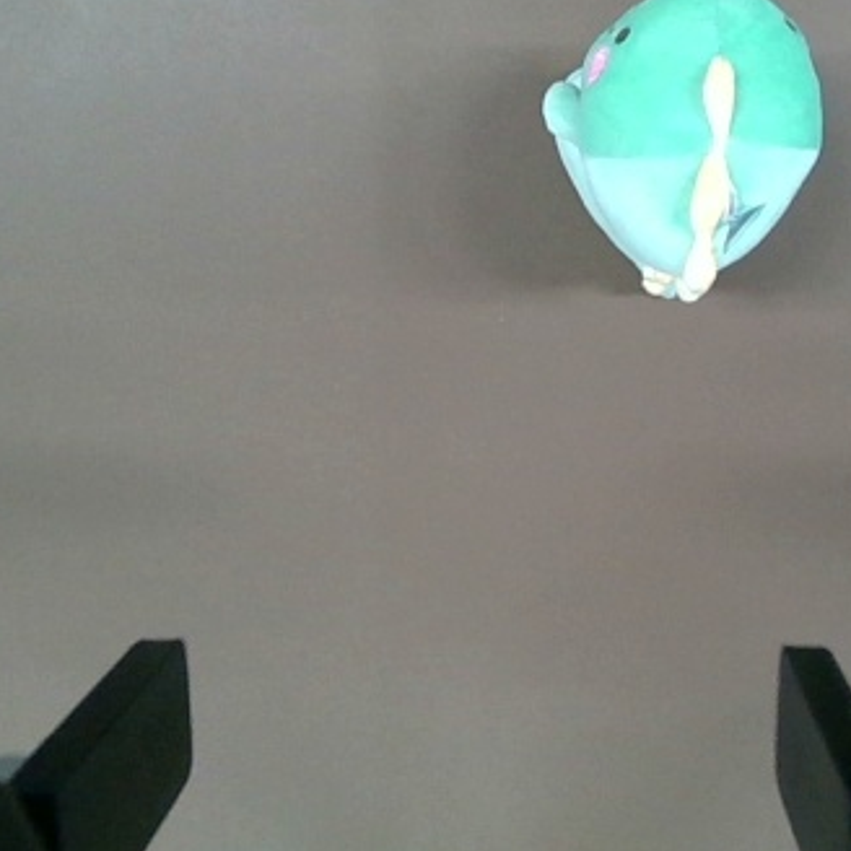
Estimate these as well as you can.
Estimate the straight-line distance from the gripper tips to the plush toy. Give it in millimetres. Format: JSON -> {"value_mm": 273}
